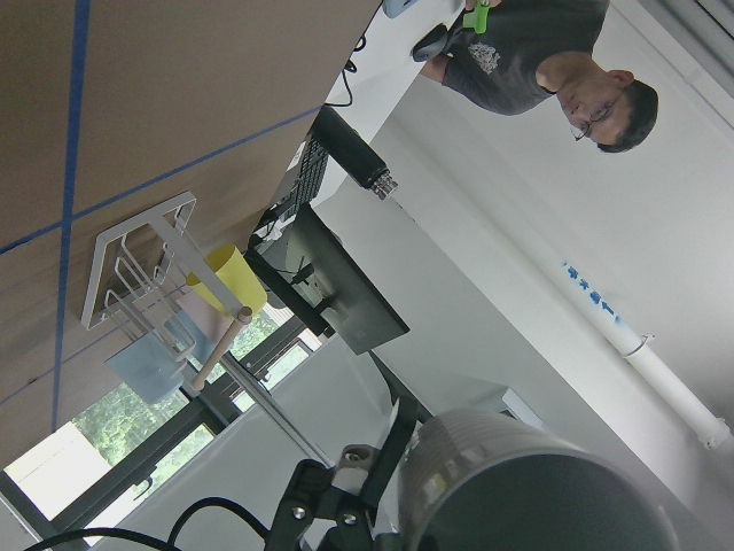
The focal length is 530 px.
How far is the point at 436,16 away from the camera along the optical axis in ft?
3.821

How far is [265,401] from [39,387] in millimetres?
576

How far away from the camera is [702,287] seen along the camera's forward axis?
2.548 metres

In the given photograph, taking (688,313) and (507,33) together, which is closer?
(507,33)

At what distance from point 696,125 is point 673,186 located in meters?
0.287

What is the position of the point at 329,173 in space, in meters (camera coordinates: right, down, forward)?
(-0.106, -0.295, 1.515)

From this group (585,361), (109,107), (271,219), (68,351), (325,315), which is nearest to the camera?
(109,107)

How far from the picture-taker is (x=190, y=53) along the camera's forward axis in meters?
0.450

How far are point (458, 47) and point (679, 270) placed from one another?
1.719 m

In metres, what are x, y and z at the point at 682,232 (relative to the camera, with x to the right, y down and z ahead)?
(1.471, -0.211, 2.474)

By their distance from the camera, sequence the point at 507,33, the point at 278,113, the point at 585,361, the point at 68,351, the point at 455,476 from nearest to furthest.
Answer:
the point at 455,476 → the point at 278,113 → the point at 68,351 → the point at 507,33 → the point at 585,361

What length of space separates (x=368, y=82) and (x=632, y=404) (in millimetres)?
2094

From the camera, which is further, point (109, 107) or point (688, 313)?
point (688, 313)

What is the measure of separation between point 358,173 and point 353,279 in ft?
0.715

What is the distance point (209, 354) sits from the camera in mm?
751

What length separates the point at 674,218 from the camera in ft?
8.085

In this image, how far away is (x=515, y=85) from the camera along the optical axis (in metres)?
1.541

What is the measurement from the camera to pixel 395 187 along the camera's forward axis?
108.8cm

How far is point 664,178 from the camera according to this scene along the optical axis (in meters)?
2.404

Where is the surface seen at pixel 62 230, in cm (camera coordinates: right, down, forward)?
(-29.6, -4.6, 51.7)

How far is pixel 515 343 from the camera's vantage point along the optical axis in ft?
8.071

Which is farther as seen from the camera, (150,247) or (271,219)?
(271,219)

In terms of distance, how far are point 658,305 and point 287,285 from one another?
2.231 metres
